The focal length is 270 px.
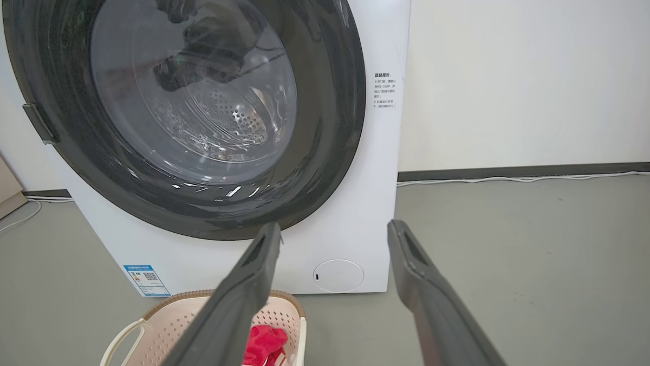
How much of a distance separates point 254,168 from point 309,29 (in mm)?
233

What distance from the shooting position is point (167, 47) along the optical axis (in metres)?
0.431

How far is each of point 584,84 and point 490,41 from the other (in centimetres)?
32.7

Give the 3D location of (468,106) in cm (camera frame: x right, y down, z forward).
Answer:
(44.3, -23.7, 82.6)

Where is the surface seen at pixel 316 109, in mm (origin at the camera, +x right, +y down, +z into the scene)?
(-12, -107, 399)

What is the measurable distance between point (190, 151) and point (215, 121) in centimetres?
7.6

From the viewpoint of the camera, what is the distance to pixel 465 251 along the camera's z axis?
2.287ft

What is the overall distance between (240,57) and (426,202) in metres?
0.737

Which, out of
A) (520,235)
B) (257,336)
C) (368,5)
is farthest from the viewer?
(520,235)

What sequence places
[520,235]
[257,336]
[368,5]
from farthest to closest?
[520,235], [257,336], [368,5]

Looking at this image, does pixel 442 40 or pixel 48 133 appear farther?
pixel 442 40

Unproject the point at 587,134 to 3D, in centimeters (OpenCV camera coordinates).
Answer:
(85.2, -16.1, 83.0)

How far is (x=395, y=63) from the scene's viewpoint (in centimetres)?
36.5

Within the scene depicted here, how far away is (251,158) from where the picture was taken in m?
0.481

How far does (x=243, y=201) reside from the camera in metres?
0.482

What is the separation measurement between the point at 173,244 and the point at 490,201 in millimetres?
930

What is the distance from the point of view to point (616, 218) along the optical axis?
28.45 inches

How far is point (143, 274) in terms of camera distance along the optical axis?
1.949 feet

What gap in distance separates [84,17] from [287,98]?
0.983ft

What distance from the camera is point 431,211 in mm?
870

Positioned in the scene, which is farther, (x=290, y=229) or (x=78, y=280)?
(x=78, y=280)

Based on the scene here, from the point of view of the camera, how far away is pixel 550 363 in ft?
1.391

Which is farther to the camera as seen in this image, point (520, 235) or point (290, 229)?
point (520, 235)
